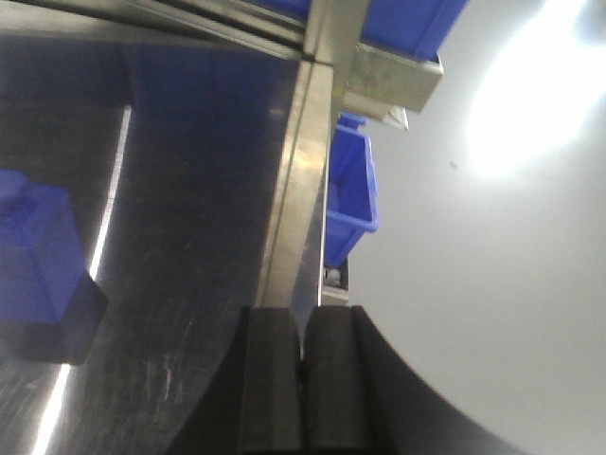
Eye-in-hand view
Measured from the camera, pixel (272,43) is 613 millimetres away.
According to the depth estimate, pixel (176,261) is 327 millimetres from the camera.
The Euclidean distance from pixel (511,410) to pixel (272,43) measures 1154 millimetres.
